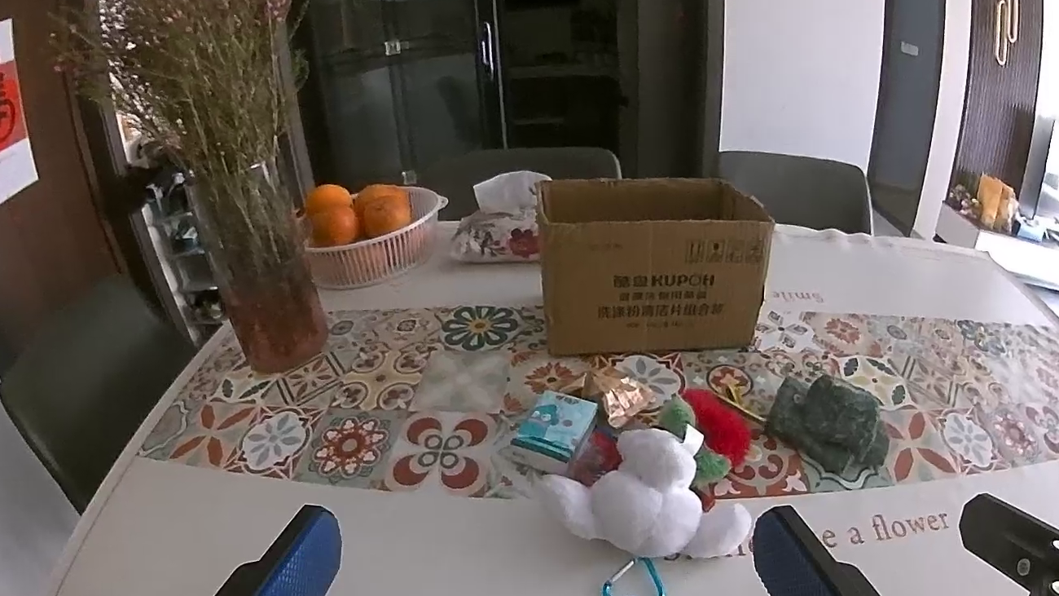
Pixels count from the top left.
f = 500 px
- With a gradient filter shading the lower part of the frame, which of the shiny copper wrapper or the teal heart-shaped clip receives heavier shading?
(1) the teal heart-shaped clip
(2) the shiny copper wrapper
- 1
- Scanning upward from the bottom edge of the image, which of the teal heart-shaped clip or the small teal packet seen at [554, 430] do you hit first?
(1) the teal heart-shaped clip
(2) the small teal packet
- 1
- If this image were a map with north pointing up, which of the shiny copper wrapper or the white plush toy would lie further north?
(1) the white plush toy
(2) the shiny copper wrapper
- 2
